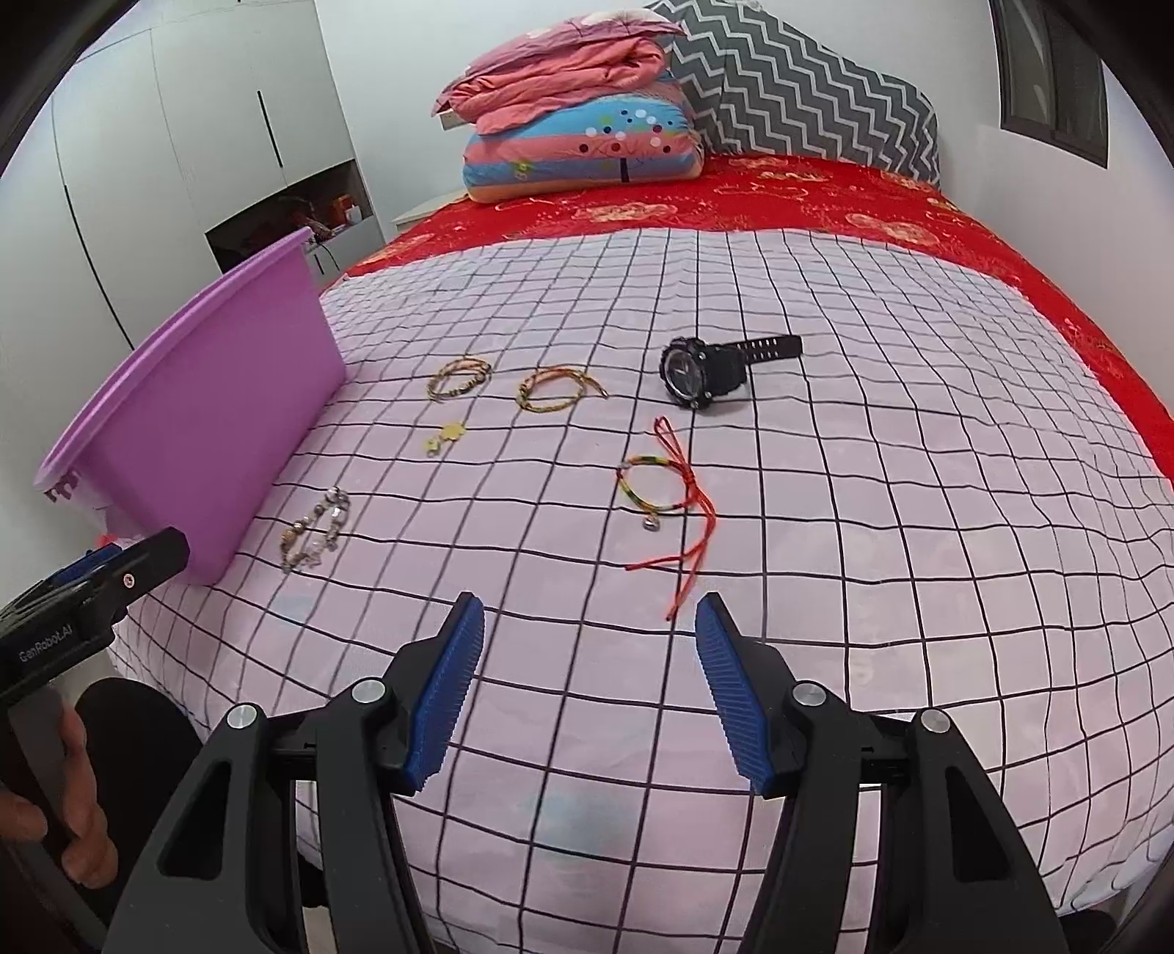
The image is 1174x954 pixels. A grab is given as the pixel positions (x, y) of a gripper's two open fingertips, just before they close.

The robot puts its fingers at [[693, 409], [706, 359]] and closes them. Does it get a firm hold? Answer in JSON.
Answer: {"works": true}

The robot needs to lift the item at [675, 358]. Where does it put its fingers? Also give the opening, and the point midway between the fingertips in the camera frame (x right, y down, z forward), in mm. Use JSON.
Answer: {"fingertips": [[649, 367], [754, 386]], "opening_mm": 84, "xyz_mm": [85, -96, 331]}

